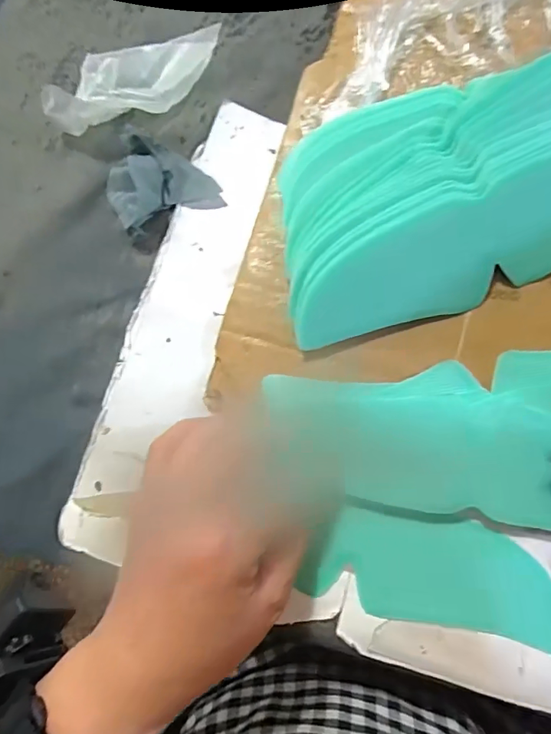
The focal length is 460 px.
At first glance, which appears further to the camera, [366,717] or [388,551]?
[366,717]

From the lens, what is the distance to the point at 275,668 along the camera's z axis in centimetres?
34.4

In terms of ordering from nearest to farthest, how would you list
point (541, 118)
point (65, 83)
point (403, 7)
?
point (541, 118)
point (403, 7)
point (65, 83)

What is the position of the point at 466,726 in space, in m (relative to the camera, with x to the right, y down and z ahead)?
(0.129, 0.244, 0.310)

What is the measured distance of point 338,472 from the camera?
265 millimetres

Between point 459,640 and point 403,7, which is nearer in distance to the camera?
point 459,640

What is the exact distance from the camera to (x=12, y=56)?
32.7cm

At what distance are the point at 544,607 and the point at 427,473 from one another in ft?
0.296

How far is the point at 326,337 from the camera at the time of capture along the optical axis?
10.66 inches

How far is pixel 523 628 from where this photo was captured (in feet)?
0.809

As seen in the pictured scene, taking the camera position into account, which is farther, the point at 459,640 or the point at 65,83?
the point at 65,83

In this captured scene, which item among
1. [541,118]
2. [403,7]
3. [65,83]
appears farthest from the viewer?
[65,83]

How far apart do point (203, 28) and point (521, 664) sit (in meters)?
0.447

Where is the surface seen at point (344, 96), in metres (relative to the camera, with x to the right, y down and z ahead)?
(0.043, -0.170, 0.288)

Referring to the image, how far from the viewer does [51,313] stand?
0.293 metres

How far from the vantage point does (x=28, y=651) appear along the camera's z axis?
22.0cm

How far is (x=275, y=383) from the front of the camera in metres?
0.270

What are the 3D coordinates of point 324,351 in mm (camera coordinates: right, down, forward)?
(30, -9, 277)

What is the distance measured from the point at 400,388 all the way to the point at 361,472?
2.11 inches

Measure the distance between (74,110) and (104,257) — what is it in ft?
0.309

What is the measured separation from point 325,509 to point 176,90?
0.295m

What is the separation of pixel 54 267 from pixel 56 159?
0.078m

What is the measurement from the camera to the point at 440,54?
0.956 feet
